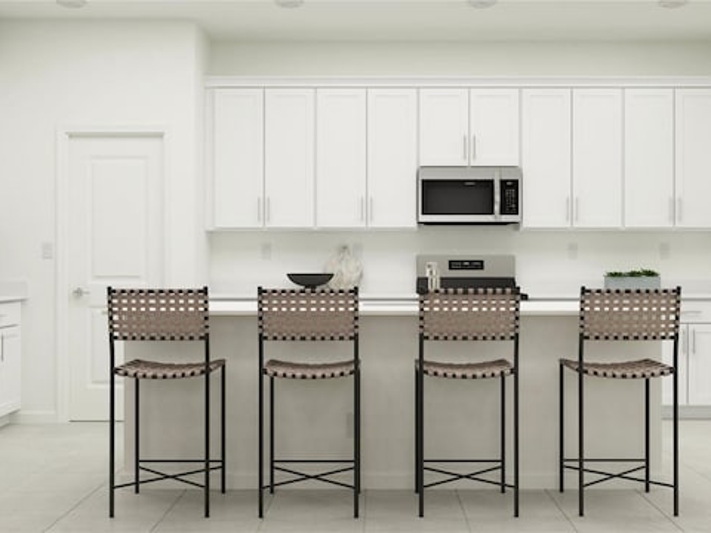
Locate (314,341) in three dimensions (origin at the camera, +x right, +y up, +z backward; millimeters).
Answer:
(-197, -362, -4073)

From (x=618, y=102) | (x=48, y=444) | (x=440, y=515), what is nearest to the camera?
(x=440, y=515)

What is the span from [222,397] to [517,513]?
1.43 metres

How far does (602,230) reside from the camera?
6373mm

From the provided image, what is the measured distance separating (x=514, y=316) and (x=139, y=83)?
3555 millimetres

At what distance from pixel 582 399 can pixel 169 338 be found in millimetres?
1935

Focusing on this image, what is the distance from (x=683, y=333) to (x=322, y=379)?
10.4 feet

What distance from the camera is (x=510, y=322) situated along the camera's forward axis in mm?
3680

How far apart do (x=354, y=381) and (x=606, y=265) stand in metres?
3.38

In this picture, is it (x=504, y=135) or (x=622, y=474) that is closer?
(x=622, y=474)

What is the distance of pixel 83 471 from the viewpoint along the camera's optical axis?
15.0 feet

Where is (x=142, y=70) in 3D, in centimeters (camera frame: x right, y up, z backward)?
(-151, 139, -600)

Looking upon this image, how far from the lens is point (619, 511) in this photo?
12.3ft

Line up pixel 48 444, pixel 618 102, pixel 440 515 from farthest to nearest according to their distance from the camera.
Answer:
pixel 618 102, pixel 48 444, pixel 440 515

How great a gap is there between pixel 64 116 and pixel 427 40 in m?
2.76

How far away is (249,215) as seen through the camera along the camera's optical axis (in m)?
6.33

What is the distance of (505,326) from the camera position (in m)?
3.68

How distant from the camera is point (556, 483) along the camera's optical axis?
4.13 meters

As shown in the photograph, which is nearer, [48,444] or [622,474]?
[622,474]

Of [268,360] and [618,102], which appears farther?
[618,102]

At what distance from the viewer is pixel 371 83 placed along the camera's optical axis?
248 inches

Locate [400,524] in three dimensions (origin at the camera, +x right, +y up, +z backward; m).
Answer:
(0.19, -1.10, -3.58)

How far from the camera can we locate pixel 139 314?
3775 mm
